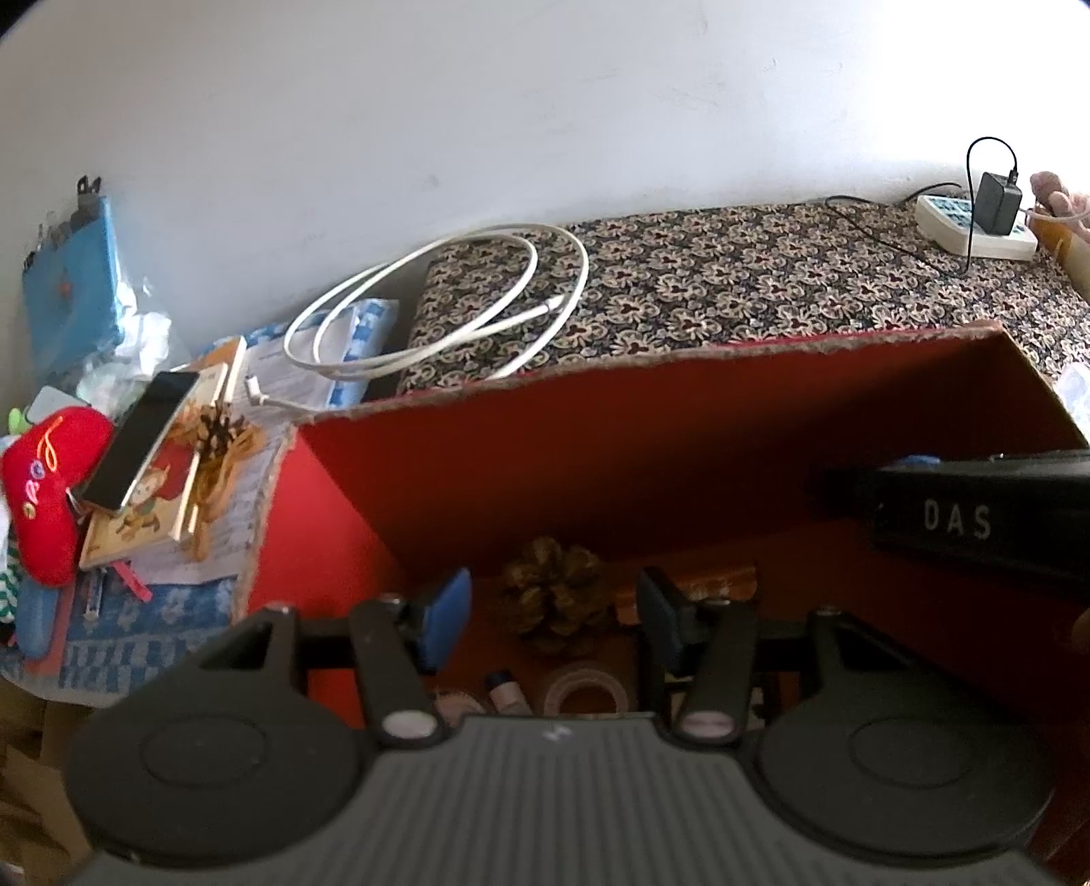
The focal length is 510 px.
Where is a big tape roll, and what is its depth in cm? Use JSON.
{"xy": [565, 681], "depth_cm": 20.4}
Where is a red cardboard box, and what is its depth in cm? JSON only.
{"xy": [682, 459], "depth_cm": 19.1}
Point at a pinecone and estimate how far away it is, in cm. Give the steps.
Pixel: (554, 601)
Edges: (526, 641), (589, 551)
Size in pixels = sqrt((589 - 526)^2 + (641 - 551)^2) = 110 px
Real size: about 4.8 cm
Depth = focal length * real size / size in pixels = 510 * 4.8 / 110 = 22.3 cm
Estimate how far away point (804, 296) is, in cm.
37.3
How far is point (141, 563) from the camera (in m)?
0.293
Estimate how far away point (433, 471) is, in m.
0.186
